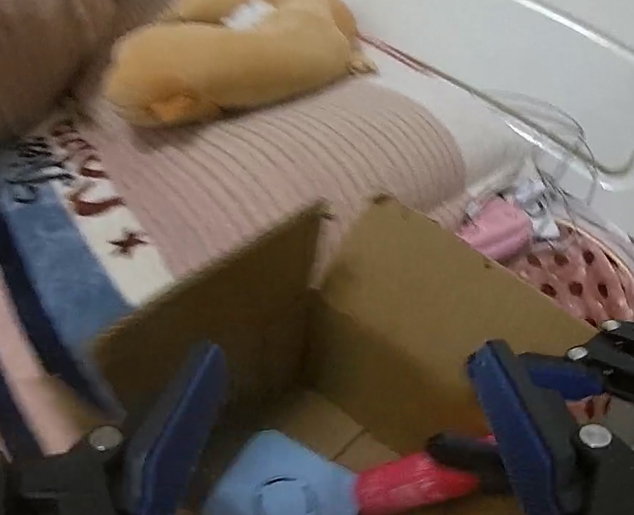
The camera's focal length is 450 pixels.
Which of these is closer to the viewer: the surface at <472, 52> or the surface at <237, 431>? surface at <237, 431>
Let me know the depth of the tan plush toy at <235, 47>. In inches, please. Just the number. 16.5
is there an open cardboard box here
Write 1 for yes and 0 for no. 1
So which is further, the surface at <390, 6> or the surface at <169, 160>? surface at <390, 6>
